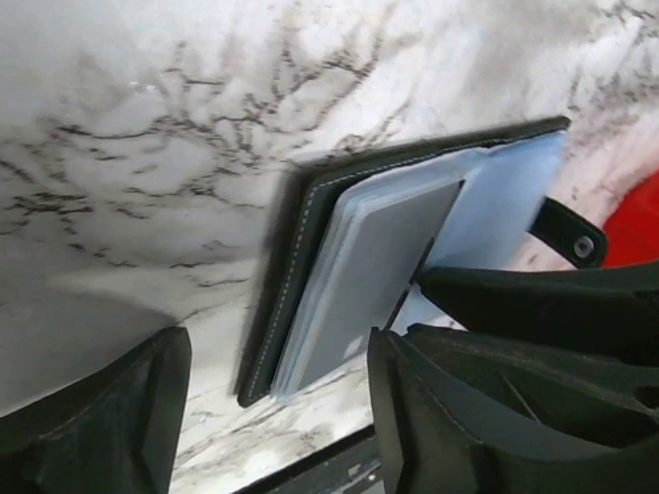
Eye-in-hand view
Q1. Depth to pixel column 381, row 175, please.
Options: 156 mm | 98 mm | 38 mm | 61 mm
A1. 156 mm

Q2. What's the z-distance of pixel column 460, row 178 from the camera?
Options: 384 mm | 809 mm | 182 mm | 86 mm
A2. 182 mm

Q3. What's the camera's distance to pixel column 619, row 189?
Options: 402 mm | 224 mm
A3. 402 mm

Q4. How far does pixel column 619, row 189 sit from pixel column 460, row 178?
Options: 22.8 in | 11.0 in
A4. 11.0 in

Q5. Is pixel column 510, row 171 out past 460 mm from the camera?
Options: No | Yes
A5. No

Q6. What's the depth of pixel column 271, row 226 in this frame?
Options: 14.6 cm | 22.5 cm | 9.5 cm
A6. 14.6 cm

